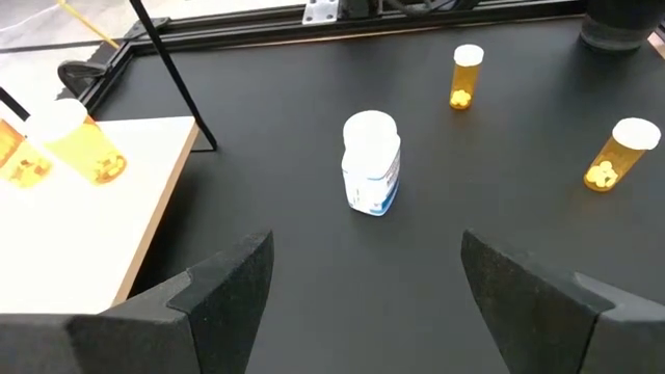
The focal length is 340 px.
1. How far is the white bottle at (371, 161) away from pixel (159, 144) in centimeters?
From the white bottle at (371, 161) to pixel (159, 144) it is 21.7 cm.
2. distance from pixel (488, 134) to pixel (481, 37) in centimeters?
The actual distance between pixel (488, 134) and pixel (481, 37) is close to 17.9 cm.
3. Tell me the distance from the camera to the white bottle at (371, 161). Answer in centimeters.
The estimated depth of the white bottle at (371, 161) from the camera is 25.4 cm.
